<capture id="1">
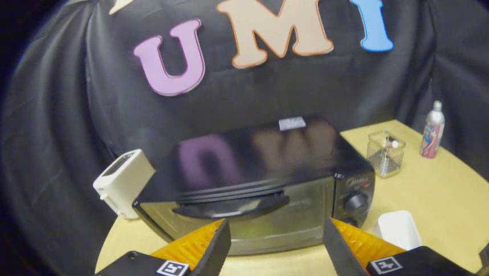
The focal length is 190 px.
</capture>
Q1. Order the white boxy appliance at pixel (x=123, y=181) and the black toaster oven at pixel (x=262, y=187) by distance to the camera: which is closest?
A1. black toaster oven

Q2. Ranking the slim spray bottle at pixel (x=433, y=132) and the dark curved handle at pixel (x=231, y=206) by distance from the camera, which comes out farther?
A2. slim spray bottle

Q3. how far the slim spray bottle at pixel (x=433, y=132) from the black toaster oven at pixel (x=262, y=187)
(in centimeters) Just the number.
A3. 52.9

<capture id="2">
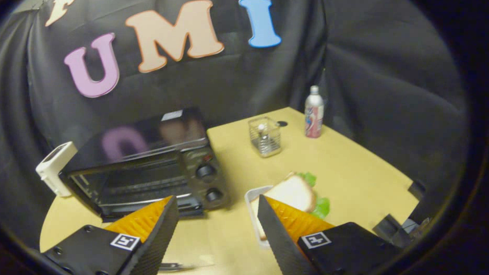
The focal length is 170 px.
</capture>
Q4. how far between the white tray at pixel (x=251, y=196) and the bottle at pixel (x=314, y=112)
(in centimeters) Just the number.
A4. 37.1

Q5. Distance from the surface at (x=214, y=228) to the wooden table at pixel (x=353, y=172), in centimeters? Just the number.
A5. 38.4

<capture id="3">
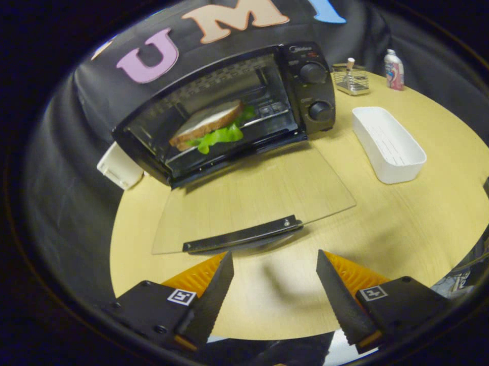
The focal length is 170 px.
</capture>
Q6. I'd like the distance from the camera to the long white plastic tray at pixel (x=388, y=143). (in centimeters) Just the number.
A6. 18.1

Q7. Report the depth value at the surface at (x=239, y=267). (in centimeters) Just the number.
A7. 18.1

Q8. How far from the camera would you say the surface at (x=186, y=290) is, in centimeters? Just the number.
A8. 7.7

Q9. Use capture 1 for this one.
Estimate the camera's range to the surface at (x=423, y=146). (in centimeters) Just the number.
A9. 35.7

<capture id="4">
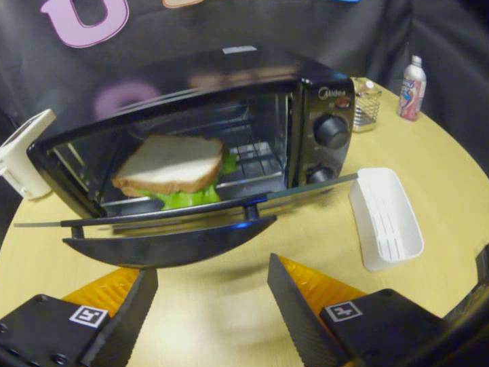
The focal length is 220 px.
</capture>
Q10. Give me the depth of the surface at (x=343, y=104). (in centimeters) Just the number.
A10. 17.6

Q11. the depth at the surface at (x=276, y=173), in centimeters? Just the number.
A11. 26.9

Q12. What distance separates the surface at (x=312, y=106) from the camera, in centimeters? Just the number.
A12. 17.3

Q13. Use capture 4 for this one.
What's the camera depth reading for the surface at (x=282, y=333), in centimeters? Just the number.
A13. 18.2

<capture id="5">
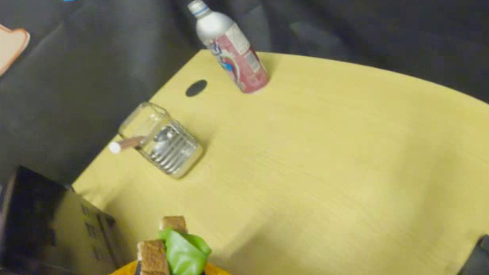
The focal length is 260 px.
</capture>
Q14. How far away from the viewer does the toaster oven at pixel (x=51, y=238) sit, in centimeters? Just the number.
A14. 18.7

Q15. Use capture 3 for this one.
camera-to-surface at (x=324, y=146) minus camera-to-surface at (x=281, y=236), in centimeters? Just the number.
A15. 8.7

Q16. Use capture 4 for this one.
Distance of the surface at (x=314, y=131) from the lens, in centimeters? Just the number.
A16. 19.5

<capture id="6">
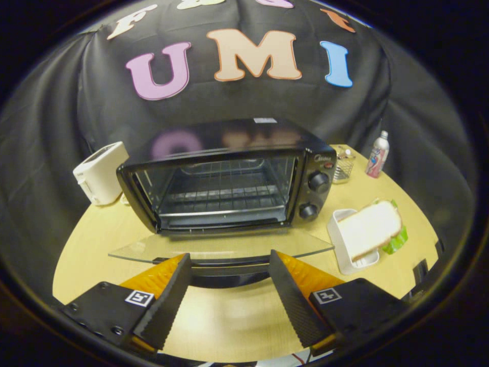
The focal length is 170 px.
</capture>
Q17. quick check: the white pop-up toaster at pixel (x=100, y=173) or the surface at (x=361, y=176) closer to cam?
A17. white pop-up toaster at pixel (x=100, y=173)

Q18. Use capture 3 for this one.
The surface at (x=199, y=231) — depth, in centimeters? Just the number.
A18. 24.3

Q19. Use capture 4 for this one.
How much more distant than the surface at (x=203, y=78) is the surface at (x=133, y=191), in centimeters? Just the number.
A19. 3.5

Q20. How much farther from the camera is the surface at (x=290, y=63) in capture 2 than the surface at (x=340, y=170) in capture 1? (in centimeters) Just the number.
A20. 58.5

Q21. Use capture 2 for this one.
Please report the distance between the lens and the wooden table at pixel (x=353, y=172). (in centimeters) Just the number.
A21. 39.5

